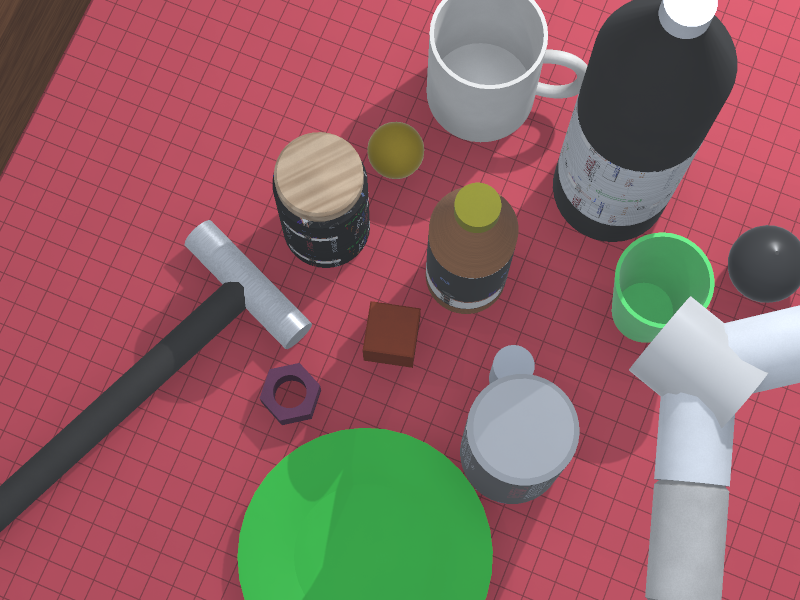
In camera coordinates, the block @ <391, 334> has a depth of 1039 mm.
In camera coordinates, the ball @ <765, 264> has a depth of 1034 mm.
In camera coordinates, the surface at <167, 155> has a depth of 1112 mm.
